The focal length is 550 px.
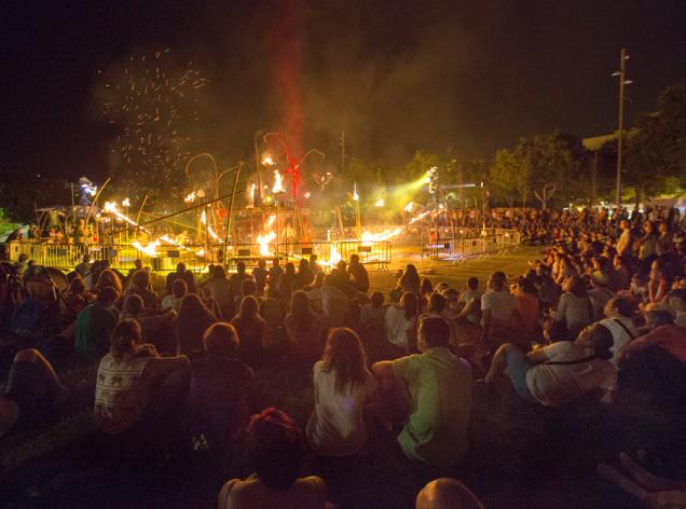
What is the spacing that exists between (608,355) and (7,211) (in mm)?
49919

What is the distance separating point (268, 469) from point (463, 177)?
67586 millimetres

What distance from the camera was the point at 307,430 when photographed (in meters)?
5.19

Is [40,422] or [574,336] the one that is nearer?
[40,422]

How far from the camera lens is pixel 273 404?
6629mm

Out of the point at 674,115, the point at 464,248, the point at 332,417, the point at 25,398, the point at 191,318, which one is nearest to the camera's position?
the point at 332,417

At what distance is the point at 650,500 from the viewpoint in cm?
357

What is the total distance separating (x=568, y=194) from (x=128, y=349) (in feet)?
198

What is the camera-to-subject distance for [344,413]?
4.81m

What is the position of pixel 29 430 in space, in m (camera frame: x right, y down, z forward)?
(-3.43, 1.93, 6.01)

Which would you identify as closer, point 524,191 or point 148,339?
point 148,339

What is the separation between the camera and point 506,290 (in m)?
8.76

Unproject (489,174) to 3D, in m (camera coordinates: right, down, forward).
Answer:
(17.48, -9.61, 65.75)

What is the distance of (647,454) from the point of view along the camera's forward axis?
4945 millimetres

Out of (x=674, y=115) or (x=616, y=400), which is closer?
(x=616, y=400)

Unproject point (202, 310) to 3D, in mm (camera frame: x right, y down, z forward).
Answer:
(-1868, 737, 7293)

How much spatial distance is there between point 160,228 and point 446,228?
18.3 metres

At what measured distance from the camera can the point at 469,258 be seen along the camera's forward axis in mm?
24547

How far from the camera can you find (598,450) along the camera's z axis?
548cm

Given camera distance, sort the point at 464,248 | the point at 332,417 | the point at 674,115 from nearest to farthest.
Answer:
1. the point at 332,417
2. the point at 464,248
3. the point at 674,115

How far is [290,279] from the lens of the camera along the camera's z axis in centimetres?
1118

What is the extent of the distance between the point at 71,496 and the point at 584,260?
38.8 feet

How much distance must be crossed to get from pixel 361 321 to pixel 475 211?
3016cm
